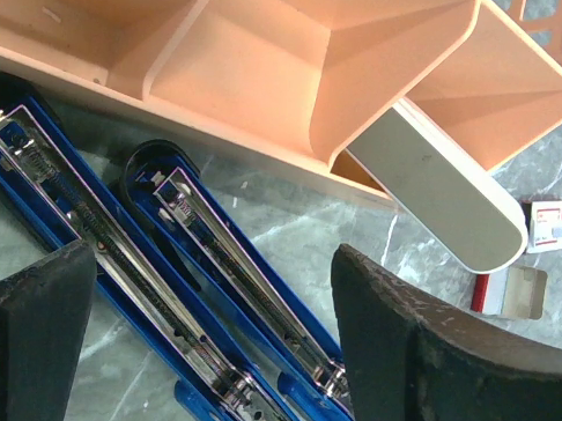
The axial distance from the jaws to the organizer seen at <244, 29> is 7.9 cm.
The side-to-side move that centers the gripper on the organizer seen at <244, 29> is 1.0 cm to the right.
